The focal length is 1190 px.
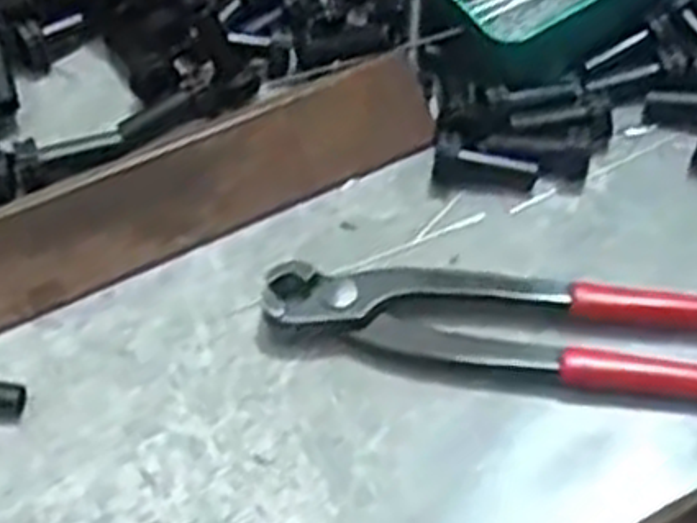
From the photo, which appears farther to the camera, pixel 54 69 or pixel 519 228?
pixel 54 69

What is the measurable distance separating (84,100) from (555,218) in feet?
0.614

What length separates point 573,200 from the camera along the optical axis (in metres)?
0.435

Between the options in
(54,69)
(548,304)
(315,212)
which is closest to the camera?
(548,304)

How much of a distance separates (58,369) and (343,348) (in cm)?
9.5

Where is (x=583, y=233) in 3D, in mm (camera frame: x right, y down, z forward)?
(85, -10, 425)

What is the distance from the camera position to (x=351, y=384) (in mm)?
396

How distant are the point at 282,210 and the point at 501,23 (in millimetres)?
111

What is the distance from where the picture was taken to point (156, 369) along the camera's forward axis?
1.332ft

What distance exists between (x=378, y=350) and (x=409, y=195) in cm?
6.9

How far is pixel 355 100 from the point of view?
1.421 feet

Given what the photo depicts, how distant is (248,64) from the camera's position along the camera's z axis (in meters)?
0.463

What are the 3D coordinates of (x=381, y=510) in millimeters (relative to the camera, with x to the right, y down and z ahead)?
(11, 79, 373)

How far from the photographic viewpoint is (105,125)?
1.536 feet

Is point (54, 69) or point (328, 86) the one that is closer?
point (328, 86)

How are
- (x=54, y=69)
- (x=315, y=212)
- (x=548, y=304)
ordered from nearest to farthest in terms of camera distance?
(x=548, y=304)
(x=315, y=212)
(x=54, y=69)

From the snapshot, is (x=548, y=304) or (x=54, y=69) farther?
(x=54, y=69)

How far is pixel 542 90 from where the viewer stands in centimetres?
44.0

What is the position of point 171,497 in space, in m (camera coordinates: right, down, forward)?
(-0.055, 0.074, 0.379)

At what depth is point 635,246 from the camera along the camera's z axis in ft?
1.377

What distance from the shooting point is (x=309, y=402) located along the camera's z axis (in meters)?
0.394

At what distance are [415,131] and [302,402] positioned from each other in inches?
4.36

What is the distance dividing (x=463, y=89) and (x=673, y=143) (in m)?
0.082
